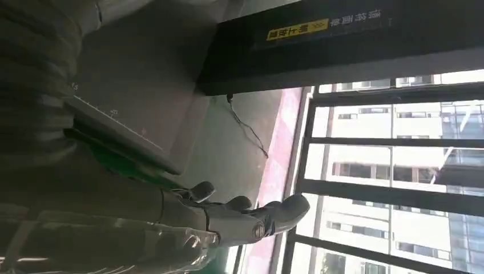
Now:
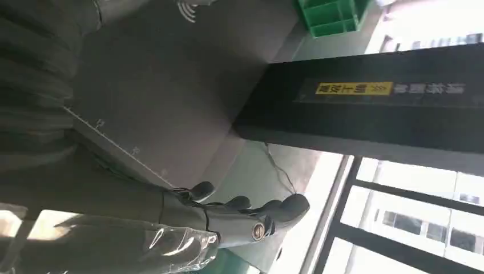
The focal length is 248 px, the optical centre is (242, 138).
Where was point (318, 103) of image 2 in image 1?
[271, 48]
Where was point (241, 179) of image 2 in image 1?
[212, 137]
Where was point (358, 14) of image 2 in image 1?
out of view
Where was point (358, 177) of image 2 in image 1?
[313, 135]
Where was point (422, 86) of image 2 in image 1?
[350, 17]
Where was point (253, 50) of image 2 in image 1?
[202, 11]
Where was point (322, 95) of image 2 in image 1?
[272, 40]
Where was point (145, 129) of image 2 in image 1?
[118, 91]
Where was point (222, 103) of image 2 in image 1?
[184, 62]
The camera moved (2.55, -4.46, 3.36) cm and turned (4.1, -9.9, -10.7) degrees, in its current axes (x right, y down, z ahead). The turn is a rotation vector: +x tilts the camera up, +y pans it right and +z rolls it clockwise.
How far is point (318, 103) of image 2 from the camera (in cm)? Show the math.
Match in image 1: (271, 48)
Lens distortion: small
With the camera's turn undone = (271, 48) rotated by (-4.1, 9.9, 10.7) degrees = (330, 75)
Shift in y = 75 - 103 = -28 px
Pixels from centre = 75 - 138 = -63 px
Depth = (focal length * move down - pixels from centre * move ahead) / shift = (248 * (-4.46) - (-63) * 3.36) / (-28) = (-1106.08 - (-211.68)) / (-28) = -894.4 / (-28) = 31.9 cm
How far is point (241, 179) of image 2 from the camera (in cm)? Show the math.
Match in image 1: (212, 137)
Lens distortion: small
With the camera's turn undone = (212, 137) rotated by (-4.1, 9.9, 10.7) degrees = (254, 153)
Shift in y = 153 - 179 = -26 px
Pixels from centre = 153 - 138 = 15 px
Depth = (focal length * move down - pixels from centre * move ahead) / shift = (248 * (-4.46) - 15 * 3.36) / (-26) = (-1106.08 - 50.4) / (-26) = -1156.48 / (-26) = 44.5 cm
